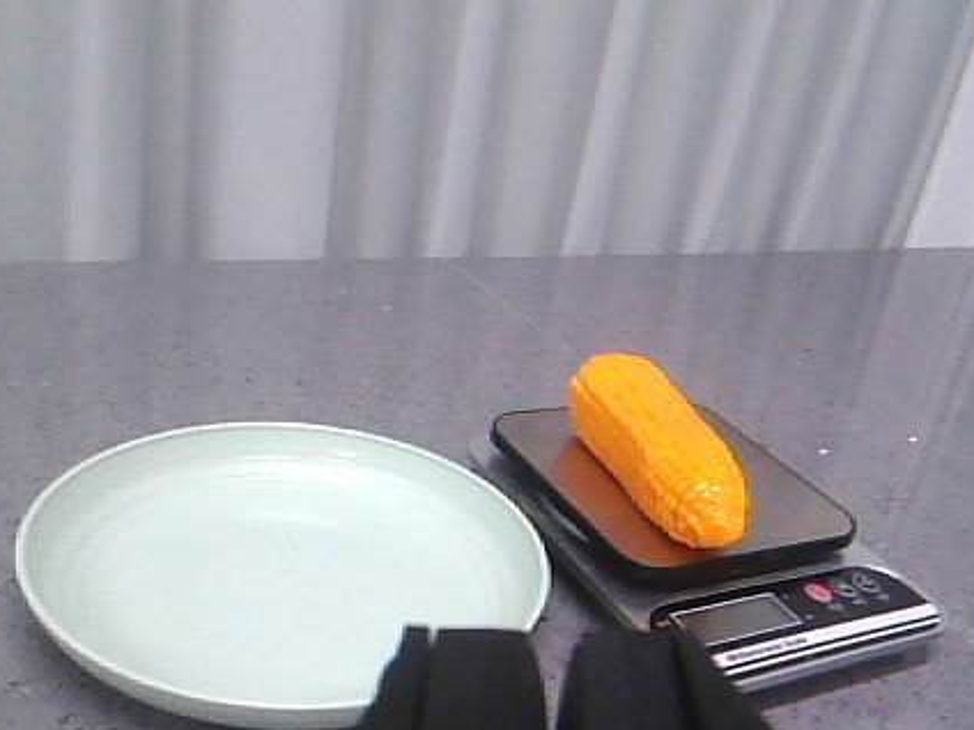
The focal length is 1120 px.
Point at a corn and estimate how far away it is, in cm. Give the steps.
Position in the image: (637, 421)
Endpoints: (623, 483), (700, 417)
Size in pixels = sqrt((700 - 623)**2 + (483 - 417)**2) = 101 px
Real size ~ 4.5 cm
Depth = focal length * real size / size in pixels = 1120 * 4.5 / 101 = 49.9 cm
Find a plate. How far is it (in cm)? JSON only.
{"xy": [233, 570], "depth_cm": 44.8}
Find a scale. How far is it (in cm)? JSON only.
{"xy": [784, 604], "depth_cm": 47.1}
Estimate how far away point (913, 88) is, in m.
1.088
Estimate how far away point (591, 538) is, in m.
0.471
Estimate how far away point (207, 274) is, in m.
0.760
